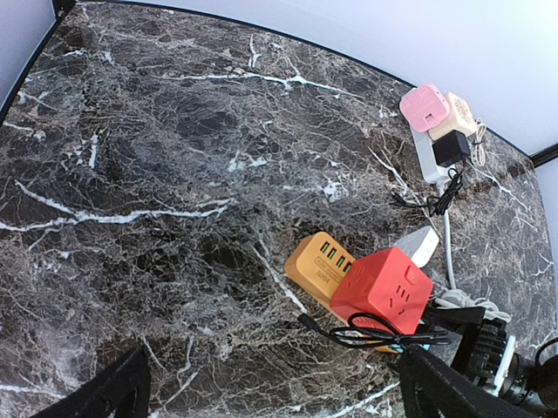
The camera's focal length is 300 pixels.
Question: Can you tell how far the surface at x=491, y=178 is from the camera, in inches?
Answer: 19.2 inches.

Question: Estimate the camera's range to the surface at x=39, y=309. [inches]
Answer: 8.1 inches.

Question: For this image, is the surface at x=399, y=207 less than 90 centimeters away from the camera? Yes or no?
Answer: Yes.

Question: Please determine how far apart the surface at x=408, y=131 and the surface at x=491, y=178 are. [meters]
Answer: 0.243 meters.

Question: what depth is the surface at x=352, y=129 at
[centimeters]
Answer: 38.3 centimeters.

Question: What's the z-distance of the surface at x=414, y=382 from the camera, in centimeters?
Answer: 8.0 centimeters.

